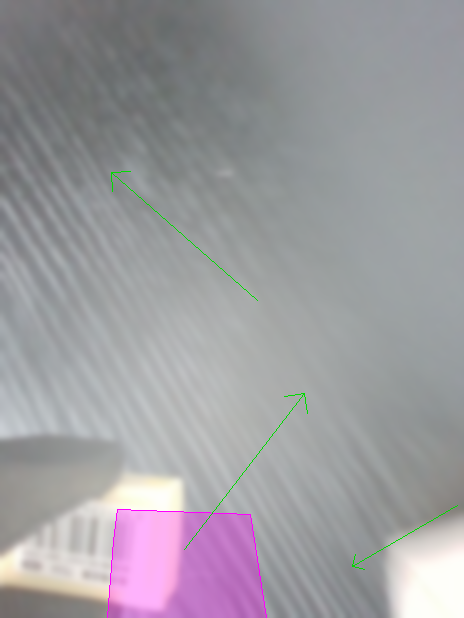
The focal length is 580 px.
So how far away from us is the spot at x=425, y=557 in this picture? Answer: 15.7 cm
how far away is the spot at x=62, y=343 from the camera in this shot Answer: 18.3 cm
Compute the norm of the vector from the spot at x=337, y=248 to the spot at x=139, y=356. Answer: 6.9 cm
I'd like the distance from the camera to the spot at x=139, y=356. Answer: 18.0 cm
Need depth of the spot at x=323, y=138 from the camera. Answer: 18.2 cm
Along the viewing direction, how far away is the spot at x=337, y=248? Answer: 17.7 cm
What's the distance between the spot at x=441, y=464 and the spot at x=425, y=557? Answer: 2.5 cm
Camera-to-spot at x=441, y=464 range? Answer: 16.7 cm
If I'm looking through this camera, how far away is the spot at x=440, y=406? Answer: 16.8 cm
